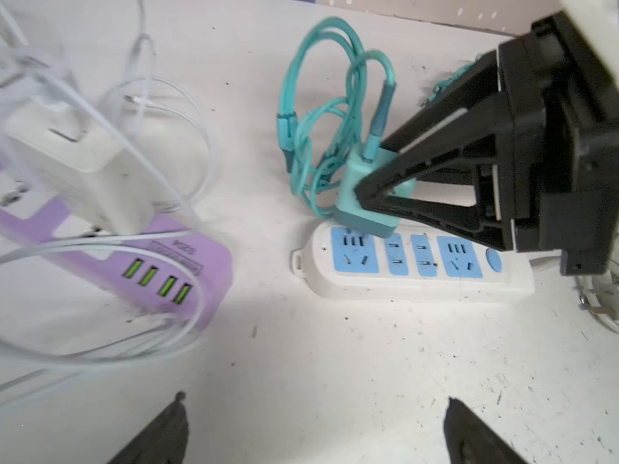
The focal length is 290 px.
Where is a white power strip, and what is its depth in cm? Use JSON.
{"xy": [422, 264], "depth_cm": 21.7}
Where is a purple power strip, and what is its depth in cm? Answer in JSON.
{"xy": [203, 256], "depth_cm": 17.7}
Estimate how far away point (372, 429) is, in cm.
18.6
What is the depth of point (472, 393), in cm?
21.3
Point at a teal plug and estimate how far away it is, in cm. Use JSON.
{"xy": [351, 215], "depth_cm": 18.0}
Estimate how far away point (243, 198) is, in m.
0.240
